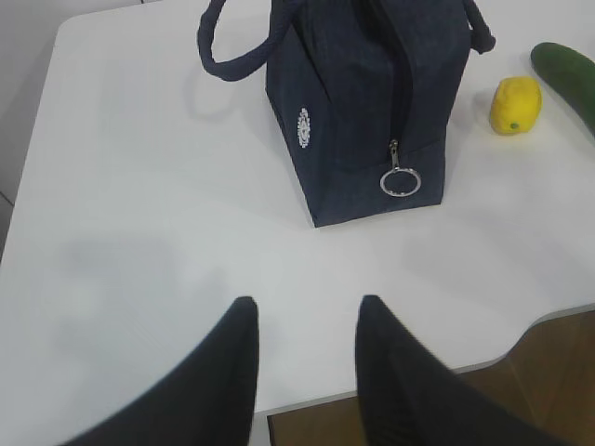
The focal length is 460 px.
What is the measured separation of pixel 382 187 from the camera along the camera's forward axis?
14.95 inches

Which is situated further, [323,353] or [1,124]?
[1,124]

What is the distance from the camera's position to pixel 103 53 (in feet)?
2.155

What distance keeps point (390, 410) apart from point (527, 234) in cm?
37.3

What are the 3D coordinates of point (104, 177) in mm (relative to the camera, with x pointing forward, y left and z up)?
(511, 214, 34)

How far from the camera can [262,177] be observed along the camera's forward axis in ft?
1.585

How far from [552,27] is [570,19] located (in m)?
0.028

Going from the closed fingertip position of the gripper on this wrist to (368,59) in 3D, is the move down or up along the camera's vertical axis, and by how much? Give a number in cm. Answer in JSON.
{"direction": "up", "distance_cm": 13.4}

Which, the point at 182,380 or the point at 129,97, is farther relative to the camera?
the point at 129,97

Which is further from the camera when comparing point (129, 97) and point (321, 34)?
point (129, 97)

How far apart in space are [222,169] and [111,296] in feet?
0.559

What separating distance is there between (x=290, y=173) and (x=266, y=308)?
0.154 metres

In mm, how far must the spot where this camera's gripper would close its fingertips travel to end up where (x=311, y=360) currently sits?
258

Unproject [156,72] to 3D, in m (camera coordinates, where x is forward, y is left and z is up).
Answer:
(0.617, 0.189, 0.182)

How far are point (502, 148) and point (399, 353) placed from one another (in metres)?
0.435

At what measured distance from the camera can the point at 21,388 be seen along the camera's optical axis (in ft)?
1.237

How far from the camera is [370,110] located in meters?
0.321

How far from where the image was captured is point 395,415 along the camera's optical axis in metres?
0.081

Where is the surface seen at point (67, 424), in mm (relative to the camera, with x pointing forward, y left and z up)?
(356, 177, -167)

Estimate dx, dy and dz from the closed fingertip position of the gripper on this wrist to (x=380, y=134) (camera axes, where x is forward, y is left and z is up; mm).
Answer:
(215, -58, 89)

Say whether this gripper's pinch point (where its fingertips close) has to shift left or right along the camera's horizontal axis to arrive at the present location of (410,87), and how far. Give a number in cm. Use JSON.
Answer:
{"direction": "right", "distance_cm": 7.4}

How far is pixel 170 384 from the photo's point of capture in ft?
0.254

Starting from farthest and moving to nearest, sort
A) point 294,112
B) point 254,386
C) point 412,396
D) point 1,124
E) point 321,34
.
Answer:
point 1,124 → point 294,112 → point 321,34 → point 254,386 → point 412,396

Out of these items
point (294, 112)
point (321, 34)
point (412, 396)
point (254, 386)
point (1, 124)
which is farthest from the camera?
point (1, 124)

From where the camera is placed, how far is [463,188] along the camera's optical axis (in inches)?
17.55

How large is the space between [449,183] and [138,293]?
1.025ft

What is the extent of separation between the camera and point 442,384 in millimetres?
79
